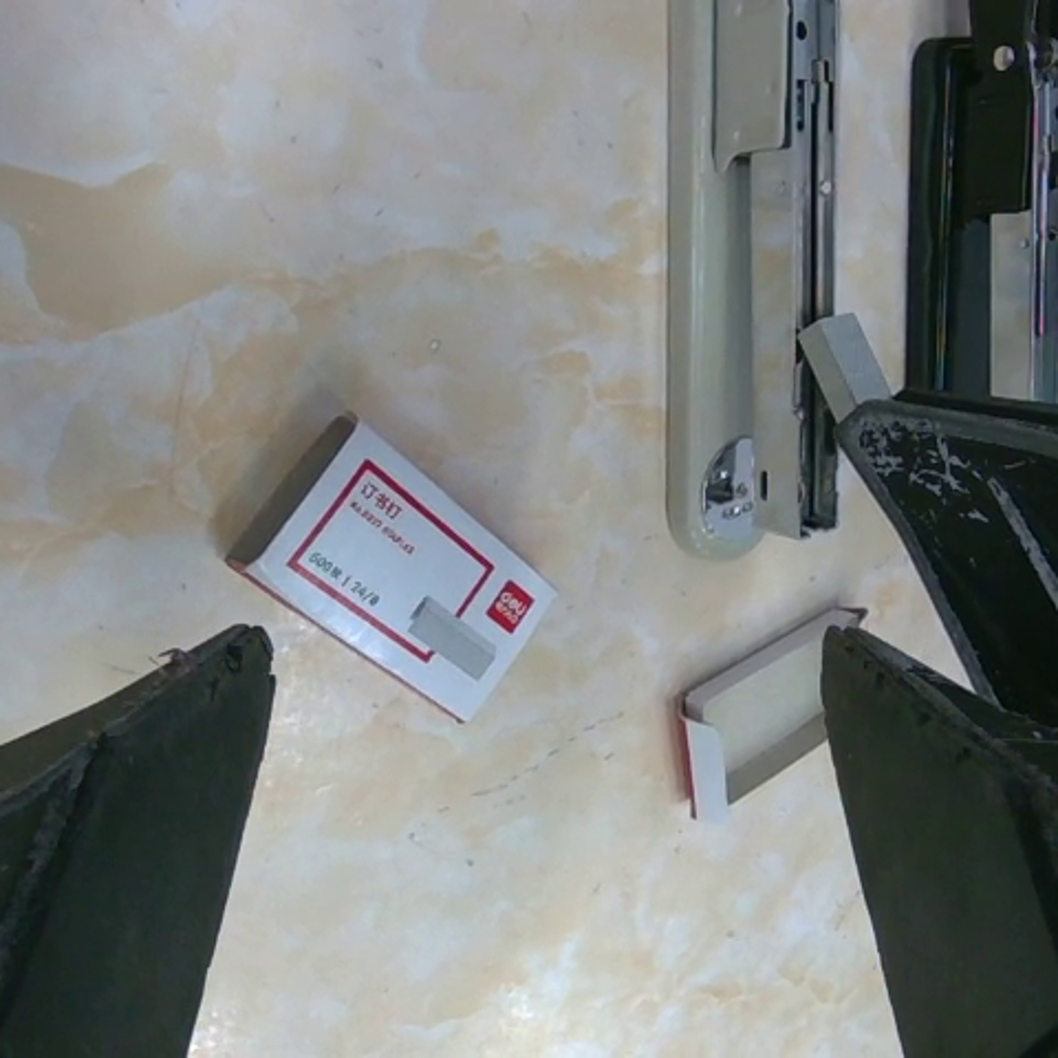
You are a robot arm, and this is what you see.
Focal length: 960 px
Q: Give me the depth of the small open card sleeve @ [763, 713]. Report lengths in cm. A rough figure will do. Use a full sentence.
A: The small open card sleeve @ [763, 713] appears at a camera distance of 29 cm.
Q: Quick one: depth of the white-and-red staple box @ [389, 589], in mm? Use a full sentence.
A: The camera sees the white-and-red staple box @ [389, 589] at a depth of 203 mm.
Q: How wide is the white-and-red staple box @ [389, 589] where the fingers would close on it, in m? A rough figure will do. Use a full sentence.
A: A grasp on the white-and-red staple box @ [389, 589] requires a jaw opening of about 0.04 m.
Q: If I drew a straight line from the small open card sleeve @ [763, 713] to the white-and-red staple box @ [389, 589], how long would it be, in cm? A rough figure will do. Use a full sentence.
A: From the small open card sleeve @ [763, 713] to the white-and-red staple box @ [389, 589] it is 14 cm.
